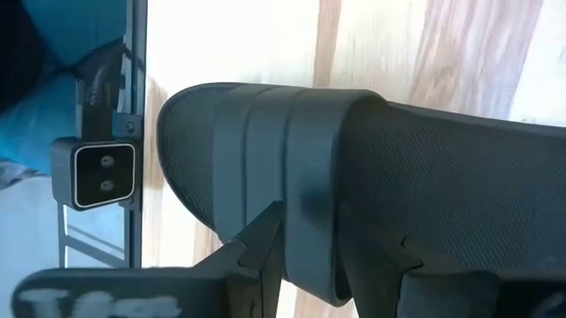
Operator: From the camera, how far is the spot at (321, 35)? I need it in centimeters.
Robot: I'd estimate 16.3cm.
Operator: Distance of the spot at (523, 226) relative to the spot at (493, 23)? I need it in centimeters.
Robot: Roughly 9.2cm in a straight line.
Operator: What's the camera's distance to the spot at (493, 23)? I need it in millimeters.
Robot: Its depth is about 132mm.
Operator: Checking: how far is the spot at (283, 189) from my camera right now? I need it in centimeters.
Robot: Close to 12.1cm.
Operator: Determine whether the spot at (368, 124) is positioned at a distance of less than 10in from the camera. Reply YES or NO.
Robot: YES
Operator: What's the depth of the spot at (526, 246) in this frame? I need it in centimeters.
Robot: The spot at (526, 246) sits about 11.3cm away.
